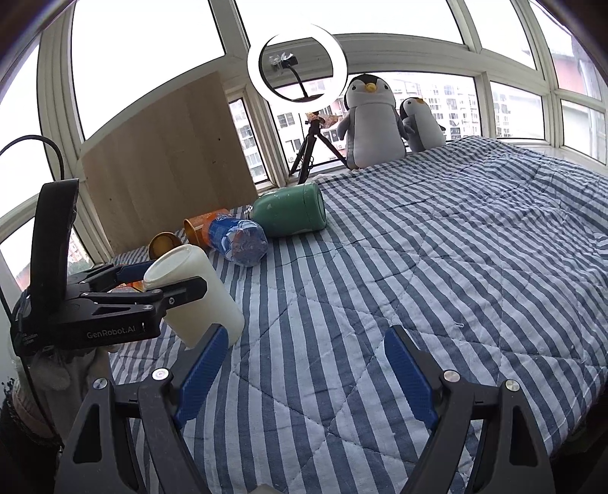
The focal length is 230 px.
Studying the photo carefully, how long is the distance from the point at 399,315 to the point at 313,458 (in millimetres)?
138

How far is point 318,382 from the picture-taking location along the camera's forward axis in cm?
16.1

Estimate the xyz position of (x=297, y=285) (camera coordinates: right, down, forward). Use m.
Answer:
(-0.008, 0.026, 0.268)

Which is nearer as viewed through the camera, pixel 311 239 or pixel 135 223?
pixel 311 239

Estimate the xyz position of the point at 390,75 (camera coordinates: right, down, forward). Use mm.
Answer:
(285, -622, 552)

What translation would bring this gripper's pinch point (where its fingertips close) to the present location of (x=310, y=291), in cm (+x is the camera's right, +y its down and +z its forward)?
(0.6, -0.6, 12.4)

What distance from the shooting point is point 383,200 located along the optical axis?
15.49 inches

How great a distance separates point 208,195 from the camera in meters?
0.593

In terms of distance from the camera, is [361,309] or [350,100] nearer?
[361,309]

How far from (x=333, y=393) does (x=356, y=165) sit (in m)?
0.613

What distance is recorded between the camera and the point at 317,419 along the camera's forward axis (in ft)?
0.451

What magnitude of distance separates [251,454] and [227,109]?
26.76 inches

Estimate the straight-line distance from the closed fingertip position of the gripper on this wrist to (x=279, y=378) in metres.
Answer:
0.074

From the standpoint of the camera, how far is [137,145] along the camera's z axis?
492 millimetres

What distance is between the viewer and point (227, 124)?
1.690 feet

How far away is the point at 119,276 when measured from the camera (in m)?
0.176

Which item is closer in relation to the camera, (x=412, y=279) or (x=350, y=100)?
(x=412, y=279)

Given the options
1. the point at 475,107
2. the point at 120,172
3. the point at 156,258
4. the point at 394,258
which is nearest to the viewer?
the point at 394,258

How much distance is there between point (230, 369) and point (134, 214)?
653 mm

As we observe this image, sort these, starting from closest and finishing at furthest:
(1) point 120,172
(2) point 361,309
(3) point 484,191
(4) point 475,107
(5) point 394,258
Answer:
(2) point 361,309
(5) point 394,258
(3) point 484,191
(1) point 120,172
(4) point 475,107

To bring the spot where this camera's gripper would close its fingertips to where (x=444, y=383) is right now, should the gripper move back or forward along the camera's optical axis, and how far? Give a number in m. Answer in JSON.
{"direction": "back", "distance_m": 0.066}

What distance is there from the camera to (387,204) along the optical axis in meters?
0.379

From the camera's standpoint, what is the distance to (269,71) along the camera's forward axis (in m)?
0.458

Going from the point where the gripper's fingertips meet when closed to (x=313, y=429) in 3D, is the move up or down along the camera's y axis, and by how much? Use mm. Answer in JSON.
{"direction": "down", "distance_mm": 78}

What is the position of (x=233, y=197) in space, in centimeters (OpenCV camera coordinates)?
(-19.5, -18.1, 60.4)

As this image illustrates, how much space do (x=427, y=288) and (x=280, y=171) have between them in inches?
22.87

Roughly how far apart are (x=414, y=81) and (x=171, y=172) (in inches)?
33.50
